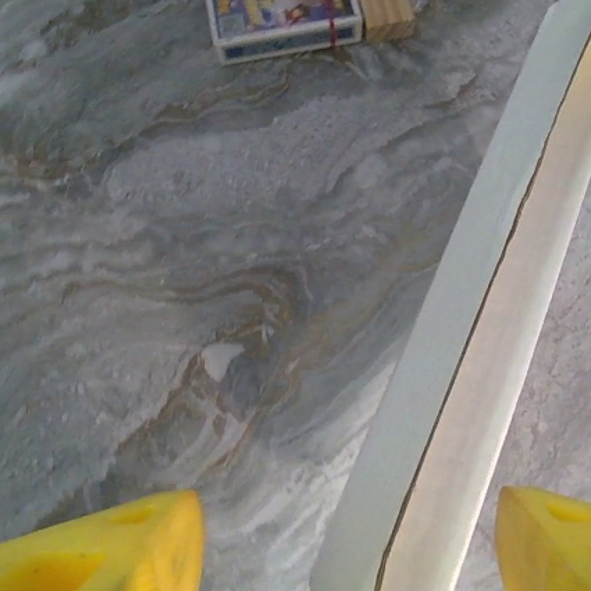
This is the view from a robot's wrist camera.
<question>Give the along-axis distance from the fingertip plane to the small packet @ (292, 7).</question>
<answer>300 mm</answer>
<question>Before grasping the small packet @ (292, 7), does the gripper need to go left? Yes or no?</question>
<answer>Yes</answer>
